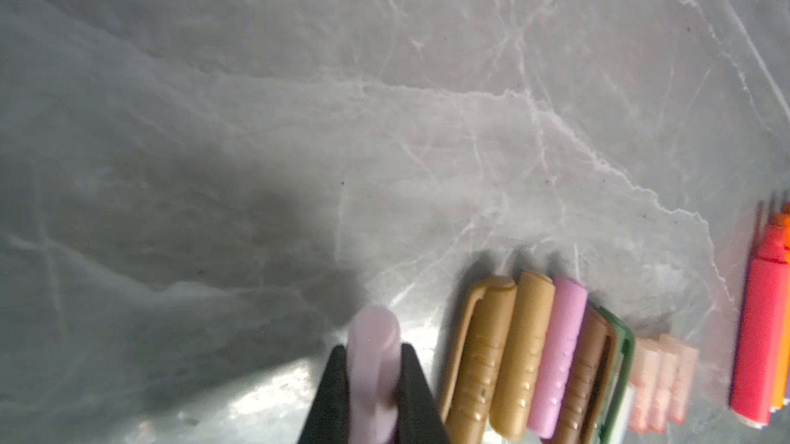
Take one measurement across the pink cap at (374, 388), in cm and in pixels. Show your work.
True size: about 1.1 cm
Endpoints: (349, 388), (397, 388)
Size in the image = 397 - 349 = 48 px
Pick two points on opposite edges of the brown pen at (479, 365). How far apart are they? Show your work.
True size: about 1.7 cm
Endpoints: (448, 358), (498, 370)
Size in the image = sqrt((498 - 448)^2 + (370 - 358)^2) = 51 px
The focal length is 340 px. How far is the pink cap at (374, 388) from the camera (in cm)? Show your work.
Depth = focal length * true size / size in the image = 340 * 1.1 / 48 = 7.8 cm
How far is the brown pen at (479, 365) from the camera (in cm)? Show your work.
Depth = focal length * true size / size in the image = 340 * 1.7 / 51 = 11.3 cm
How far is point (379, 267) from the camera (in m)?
0.109
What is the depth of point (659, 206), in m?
0.164
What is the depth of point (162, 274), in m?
0.086
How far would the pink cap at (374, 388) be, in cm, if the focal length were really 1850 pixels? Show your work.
Depth = focal length * true size / size in the image = 1850 * 1.1 / 48 = 42.4 cm
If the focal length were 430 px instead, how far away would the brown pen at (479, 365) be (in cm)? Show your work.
Depth = focal length * true size / size in the image = 430 * 1.7 / 51 = 14.3 cm
